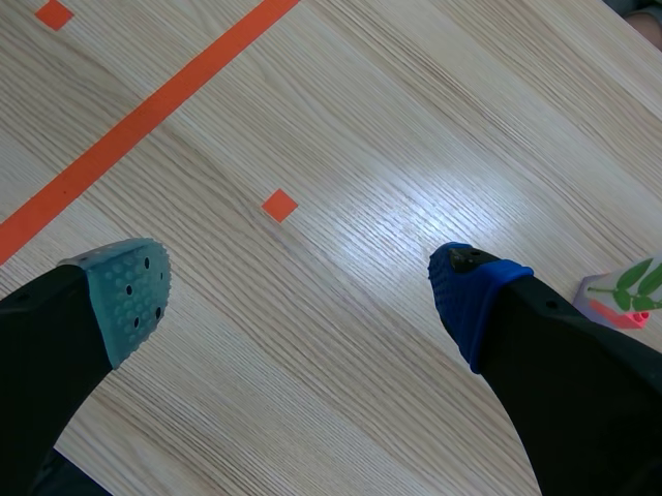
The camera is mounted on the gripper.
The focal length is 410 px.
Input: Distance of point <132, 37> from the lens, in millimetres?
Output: ~311 mm.
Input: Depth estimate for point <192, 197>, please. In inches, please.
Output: ~11.6 in.
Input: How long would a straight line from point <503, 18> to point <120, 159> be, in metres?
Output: ~0.374 m.
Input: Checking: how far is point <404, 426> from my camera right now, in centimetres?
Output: ~29.0 cm.
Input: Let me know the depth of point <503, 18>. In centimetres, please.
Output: ~39.4 cm.
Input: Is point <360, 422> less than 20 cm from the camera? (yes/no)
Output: No.
